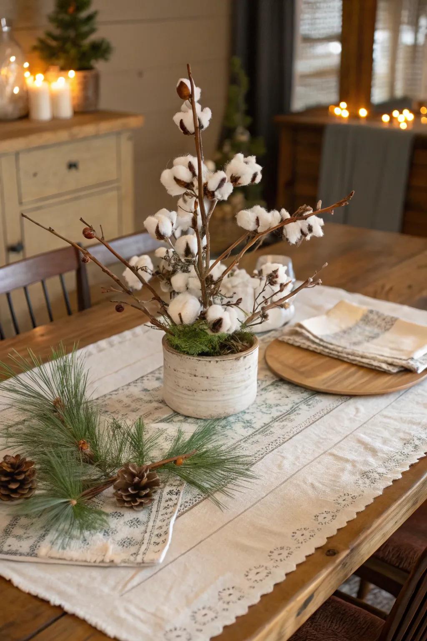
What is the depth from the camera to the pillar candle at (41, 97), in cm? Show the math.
Edge pixels: (37, 73), (41, 121)
Physical size across the line of sight ~ 17.9 cm
Apparent size = sqrt((41 - 37)**2 + (121 - 73)**2) = 48 px
Focal length ~ 740 px
Distance = focal length * physical size / apparent size = 740 * 17.9 / 48 = 276.0 cm
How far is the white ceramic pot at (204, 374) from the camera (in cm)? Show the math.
Edge pixels: (163, 377), (257, 377)
Physical size across the line of sight ~ 14.8 cm
Apparent size = 257 - 163 = 94 px
Distance = focal length * physical size / apparent size = 740 * 14.8 / 94 = 116.5 cm
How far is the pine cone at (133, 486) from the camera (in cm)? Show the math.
Edge pixels: (113, 486), (159, 486)
Physical size across the line of sight ~ 5.9 cm
Apparent size = 159 - 113 = 46 px
Distance = focal length * physical size / apparent size = 740 * 5.9 / 46 = 94.9 cm
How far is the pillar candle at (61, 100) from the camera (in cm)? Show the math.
Edge pixels: (59, 76), (63, 119)
Physical size across the line of sight ~ 16.2 cm
Apparent size = sqrt((63 - 59)**2 + (119 - 76)**2) = 43 px
Distance = focal length * physical size / apparent size = 740 * 16.2 / 43 = 278.8 cm
